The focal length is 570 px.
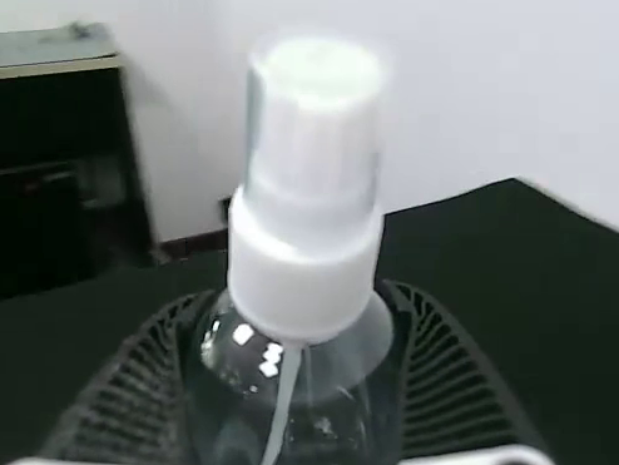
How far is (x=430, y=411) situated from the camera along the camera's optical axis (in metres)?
0.092

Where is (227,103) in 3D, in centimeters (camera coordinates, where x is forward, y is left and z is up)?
(145.5, 21.0, 33.1)

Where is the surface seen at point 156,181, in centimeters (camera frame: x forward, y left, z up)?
(155.4, 41.5, 14.0)

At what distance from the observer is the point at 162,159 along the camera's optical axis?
60.47 inches

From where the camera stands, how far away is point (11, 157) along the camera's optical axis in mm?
1269

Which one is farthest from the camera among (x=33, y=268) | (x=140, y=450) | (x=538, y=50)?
(x=33, y=268)

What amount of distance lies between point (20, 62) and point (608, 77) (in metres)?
1.143

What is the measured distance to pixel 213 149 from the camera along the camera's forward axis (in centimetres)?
154.7

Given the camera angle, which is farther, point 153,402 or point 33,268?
point 33,268

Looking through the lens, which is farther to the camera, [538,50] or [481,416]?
[538,50]

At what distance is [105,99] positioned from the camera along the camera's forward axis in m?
1.298

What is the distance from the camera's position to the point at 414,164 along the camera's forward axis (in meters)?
0.748

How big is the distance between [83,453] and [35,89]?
1.305 metres

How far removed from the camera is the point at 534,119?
54.5cm

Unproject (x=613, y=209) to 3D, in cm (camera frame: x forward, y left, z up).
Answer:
(49.8, -26.9, 2.0)

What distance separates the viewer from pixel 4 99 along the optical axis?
1204 millimetres

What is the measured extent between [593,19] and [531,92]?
9.3 centimetres

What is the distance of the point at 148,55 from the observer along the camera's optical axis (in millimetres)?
1409

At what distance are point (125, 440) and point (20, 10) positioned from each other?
59.62 inches

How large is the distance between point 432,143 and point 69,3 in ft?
3.492

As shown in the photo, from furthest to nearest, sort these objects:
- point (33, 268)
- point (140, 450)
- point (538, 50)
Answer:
point (33, 268), point (538, 50), point (140, 450)

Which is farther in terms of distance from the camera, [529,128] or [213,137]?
[213,137]

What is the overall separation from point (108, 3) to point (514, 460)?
4.988ft
